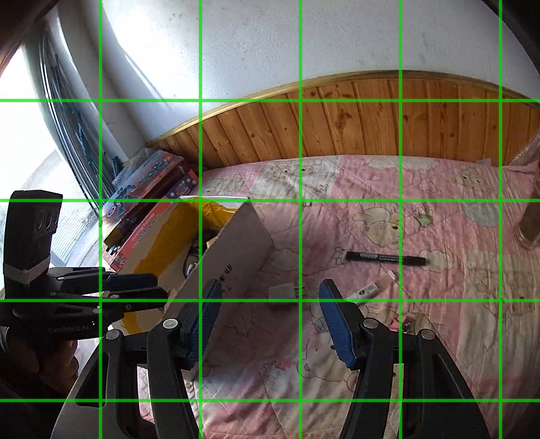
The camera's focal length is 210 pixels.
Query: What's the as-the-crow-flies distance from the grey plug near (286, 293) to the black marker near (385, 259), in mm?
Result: 162 millimeters
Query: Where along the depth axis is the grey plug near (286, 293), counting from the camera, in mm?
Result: 300 millimeters
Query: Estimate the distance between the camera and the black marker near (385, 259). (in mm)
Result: 281 millimeters
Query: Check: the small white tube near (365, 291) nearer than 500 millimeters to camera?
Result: Yes
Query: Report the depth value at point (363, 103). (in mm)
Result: 404 millimeters
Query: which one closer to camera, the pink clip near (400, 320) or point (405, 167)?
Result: The pink clip near (400, 320)
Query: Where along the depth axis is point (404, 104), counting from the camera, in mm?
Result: 352 millimeters
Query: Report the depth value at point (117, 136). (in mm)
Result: 748 millimeters
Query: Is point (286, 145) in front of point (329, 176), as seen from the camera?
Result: No
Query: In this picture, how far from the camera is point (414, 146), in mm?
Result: 417 millimeters
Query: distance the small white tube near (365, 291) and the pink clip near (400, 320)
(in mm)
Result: 70 millimeters
